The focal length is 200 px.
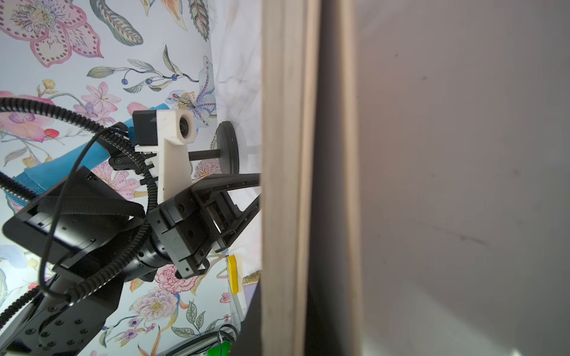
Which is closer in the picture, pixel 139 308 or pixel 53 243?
pixel 53 243

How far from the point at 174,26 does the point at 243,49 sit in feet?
1.107

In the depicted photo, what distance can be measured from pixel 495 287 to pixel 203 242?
181 mm

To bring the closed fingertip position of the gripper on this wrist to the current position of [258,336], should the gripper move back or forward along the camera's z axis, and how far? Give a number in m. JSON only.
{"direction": "back", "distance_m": 0.039}

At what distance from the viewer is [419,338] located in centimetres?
8.8

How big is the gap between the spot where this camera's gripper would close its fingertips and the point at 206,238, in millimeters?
110

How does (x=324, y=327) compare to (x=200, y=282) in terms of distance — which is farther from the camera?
(x=200, y=282)

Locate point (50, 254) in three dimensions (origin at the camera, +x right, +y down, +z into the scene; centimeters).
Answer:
(-17.9, 6.2, 15.6)

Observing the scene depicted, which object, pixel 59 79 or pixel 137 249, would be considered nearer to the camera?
pixel 137 249

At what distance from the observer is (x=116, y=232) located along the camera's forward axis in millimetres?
184

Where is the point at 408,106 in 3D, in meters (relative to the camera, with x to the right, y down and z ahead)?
(0.053, -0.025, 0.081)

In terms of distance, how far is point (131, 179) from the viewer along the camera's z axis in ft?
1.679

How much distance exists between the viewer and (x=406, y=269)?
0.296ft

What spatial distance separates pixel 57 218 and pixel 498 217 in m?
0.256

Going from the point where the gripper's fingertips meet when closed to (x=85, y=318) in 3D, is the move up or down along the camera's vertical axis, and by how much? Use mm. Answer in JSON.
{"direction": "down", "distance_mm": 76}

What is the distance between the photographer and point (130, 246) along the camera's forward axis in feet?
0.579

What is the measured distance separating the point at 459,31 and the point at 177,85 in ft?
1.828

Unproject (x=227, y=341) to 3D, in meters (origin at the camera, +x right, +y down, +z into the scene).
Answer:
(-0.185, 0.579, 0.723)

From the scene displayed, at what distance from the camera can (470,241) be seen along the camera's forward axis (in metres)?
0.068

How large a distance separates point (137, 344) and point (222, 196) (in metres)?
0.755

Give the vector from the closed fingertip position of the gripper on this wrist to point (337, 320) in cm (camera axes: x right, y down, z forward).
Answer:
(3.1, 2.5, 1.3)

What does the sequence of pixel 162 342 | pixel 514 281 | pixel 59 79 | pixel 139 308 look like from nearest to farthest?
pixel 514 281 < pixel 59 79 < pixel 139 308 < pixel 162 342

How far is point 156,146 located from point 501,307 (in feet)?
0.732

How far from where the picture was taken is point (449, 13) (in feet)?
0.216

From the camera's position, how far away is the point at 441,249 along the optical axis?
0.077 m

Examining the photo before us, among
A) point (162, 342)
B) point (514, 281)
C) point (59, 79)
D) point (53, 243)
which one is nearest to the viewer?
point (514, 281)

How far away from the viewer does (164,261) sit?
0.630 feet
